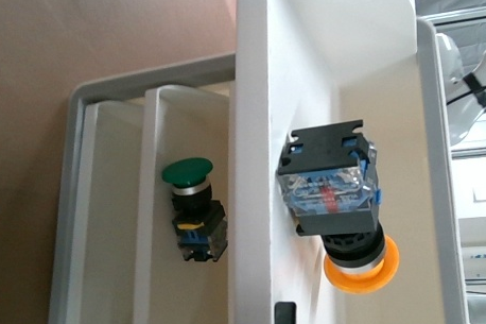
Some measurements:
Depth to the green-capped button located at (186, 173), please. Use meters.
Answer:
That's 0.312 m.
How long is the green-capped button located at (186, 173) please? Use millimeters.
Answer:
38 mm.
